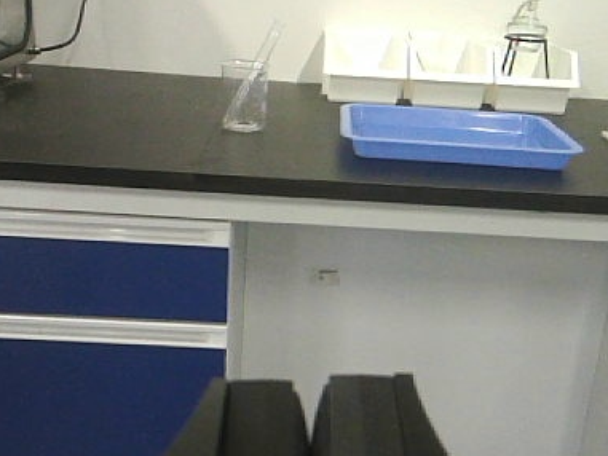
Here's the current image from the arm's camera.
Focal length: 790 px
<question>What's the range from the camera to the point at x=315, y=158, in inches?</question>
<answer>41.9in.</answer>
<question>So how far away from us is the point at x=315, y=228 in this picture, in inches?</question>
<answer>54.2in.</answer>
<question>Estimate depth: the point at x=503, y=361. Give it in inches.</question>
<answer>57.5in.</answer>
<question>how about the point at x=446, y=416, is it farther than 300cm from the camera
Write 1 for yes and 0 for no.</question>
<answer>0</answer>
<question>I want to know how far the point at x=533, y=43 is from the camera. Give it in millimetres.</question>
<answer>1490mm.</answer>
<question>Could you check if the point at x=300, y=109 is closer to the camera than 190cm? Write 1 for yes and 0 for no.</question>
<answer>1</answer>
